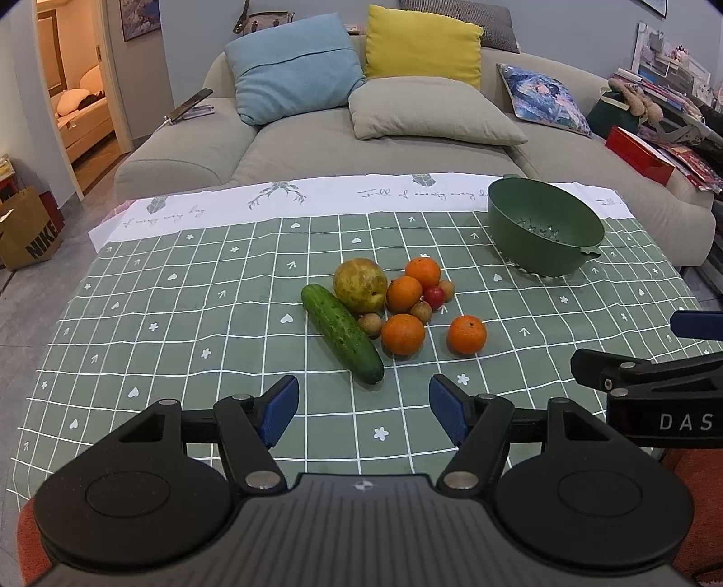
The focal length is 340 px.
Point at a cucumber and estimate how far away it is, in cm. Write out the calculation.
Position in the image: (341, 333)
Edges: (328, 344), (357, 322)
Span in the image = sqrt((357 - 328)**2 + (344 - 322)**2) = 36 px
True span ~ 3.8 cm
Depth = focal length * true span / span in the image = 340 * 3.8 / 36 = 35.9 cm
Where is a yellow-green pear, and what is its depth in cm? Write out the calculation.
Position in the image: (360, 285)
Edges: (360, 257), (360, 314)
Span in the image = 314 - 257 = 57 px
True span ~ 6.4 cm
Depth = focal length * true span / span in the image = 340 * 6.4 / 57 = 38.2 cm
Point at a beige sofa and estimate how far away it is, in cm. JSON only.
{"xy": [407, 149], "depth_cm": 73.2}
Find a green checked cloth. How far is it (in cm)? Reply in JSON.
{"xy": [181, 316], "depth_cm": 39.9}
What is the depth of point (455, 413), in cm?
10.7
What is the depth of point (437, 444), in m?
0.29
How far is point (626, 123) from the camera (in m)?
0.88
